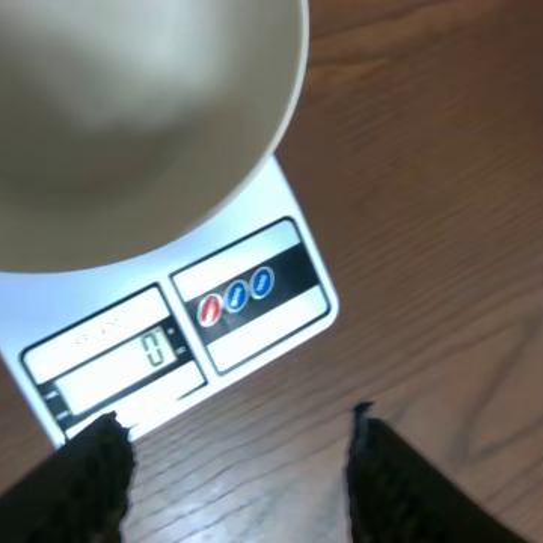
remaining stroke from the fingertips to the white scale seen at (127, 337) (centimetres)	11.6
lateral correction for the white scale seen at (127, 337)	left
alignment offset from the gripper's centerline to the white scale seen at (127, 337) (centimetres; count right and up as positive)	[-5.3, -5.2]
